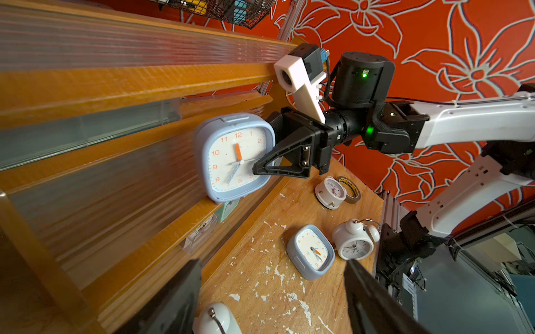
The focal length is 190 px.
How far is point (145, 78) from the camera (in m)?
0.113
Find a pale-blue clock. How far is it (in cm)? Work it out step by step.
Pixel: (228, 156)
Opposite edges: (229, 114), (243, 196)
Span in pixels = sqrt((243 - 229)**2 + (196 - 114)**2) = 83 px
Actual span ~ 10.0 cm
Distance = focal length * actual span / span in pixels = 190 * 10.0 / 83 = 22.9 cm
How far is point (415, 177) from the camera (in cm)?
74.0
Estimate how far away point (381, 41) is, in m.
0.657
